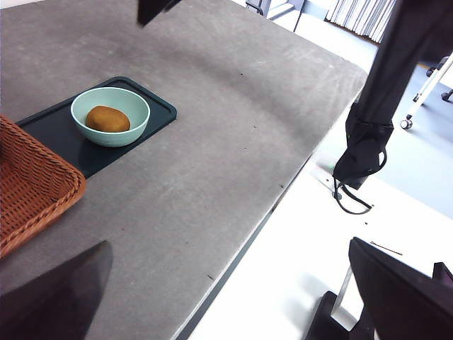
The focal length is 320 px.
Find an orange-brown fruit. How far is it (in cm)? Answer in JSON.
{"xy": [108, 119], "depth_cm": 52.5}
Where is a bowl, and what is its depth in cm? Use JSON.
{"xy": [114, 138], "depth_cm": 50.7}
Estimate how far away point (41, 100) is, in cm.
58.8
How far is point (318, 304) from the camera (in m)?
0.441
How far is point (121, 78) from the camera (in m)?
0.673
